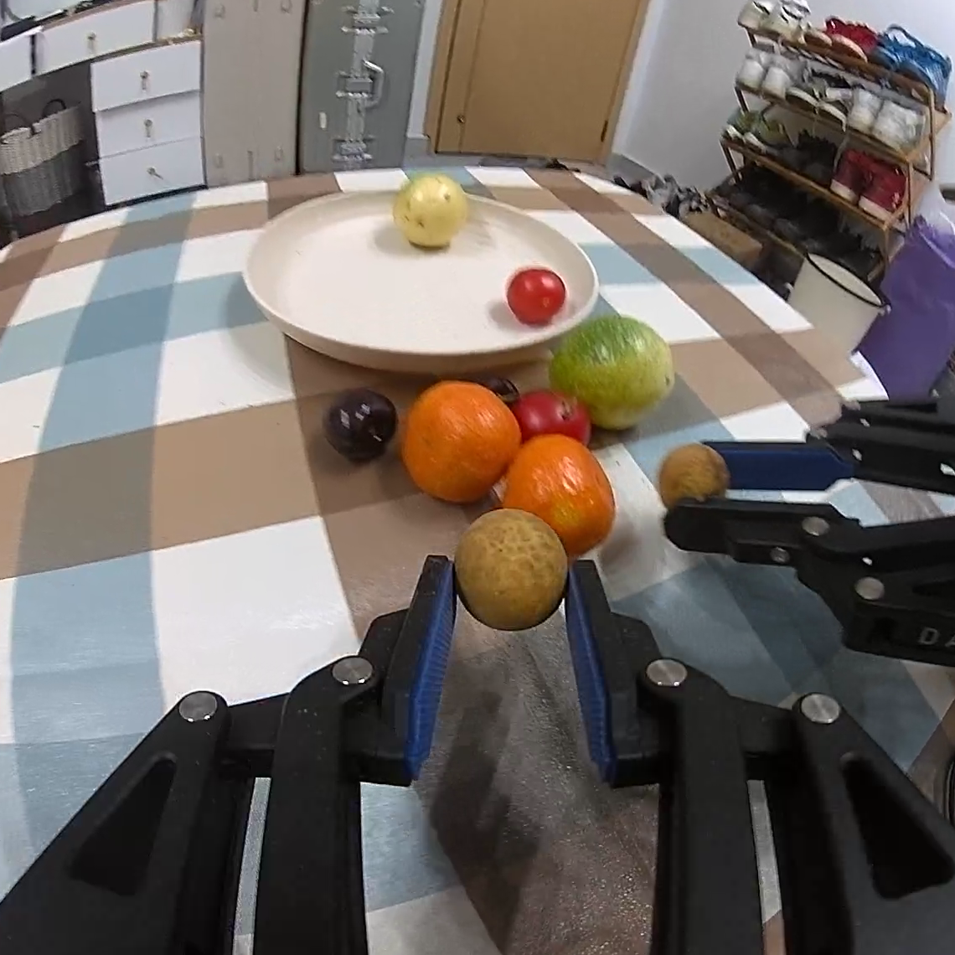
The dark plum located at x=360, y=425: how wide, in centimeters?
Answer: 3.5cm
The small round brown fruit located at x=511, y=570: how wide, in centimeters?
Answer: 2.6cm
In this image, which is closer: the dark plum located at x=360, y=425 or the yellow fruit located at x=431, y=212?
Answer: the dark plum
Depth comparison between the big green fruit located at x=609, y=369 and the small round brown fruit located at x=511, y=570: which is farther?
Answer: the big green fruit
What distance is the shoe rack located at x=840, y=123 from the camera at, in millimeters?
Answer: 1294mm
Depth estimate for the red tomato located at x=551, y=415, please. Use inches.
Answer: 9.7in
